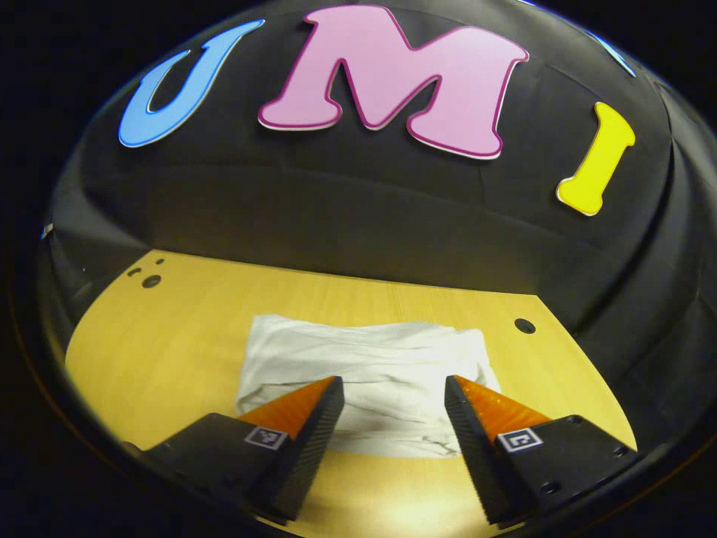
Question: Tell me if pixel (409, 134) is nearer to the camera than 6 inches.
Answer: no

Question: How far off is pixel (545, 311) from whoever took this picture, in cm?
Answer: 46.5 centimetres

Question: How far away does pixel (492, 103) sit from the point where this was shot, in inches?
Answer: 8.3 inches

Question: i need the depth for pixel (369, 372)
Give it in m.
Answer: 0.275 metres

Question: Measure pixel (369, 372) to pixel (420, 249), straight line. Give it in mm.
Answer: 258 millimetres

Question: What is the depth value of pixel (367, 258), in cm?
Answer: 44.5 centimetres

